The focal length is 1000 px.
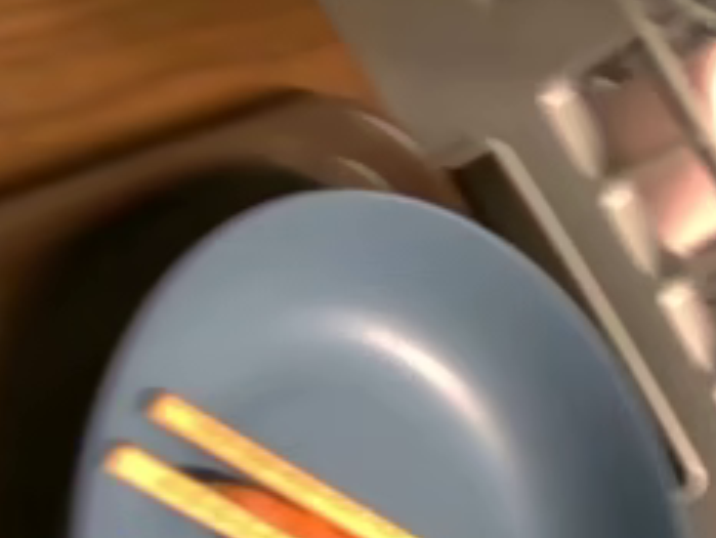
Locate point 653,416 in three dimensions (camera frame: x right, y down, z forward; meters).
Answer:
(0.108, 0.054, 0.356)

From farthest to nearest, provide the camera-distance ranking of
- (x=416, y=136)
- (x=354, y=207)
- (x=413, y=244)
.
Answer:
(x=416, y=136), (x=413, y=244), (x=354, y=207)

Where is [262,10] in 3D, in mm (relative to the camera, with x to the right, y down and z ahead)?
(-32, -89, 352)

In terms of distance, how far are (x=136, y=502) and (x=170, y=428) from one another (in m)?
0.020

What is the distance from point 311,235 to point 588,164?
0.379 feet

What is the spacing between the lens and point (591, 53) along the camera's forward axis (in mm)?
319

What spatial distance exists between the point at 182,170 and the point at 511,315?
109mm

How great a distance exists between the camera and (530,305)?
0.309 m

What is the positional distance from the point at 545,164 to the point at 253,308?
0.124 metres

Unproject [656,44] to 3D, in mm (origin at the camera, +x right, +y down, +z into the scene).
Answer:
(94, -70, 310)

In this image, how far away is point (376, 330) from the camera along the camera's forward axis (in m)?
0.306

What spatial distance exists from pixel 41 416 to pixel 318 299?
8.4 cm

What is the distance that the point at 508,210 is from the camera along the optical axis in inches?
14.07

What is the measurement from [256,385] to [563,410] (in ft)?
0.337

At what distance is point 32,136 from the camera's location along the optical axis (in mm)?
277

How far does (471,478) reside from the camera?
32.1 cm

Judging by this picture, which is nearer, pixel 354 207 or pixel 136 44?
pixel 354 207

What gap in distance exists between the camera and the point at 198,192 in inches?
11.69

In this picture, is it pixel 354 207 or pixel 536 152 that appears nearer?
pixel 354 207

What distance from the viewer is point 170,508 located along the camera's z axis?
251 mm

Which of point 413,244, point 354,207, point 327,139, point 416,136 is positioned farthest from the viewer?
point 416,136

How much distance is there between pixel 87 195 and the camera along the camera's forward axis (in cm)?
27.0

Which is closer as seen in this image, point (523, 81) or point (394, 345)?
point (394, 345)
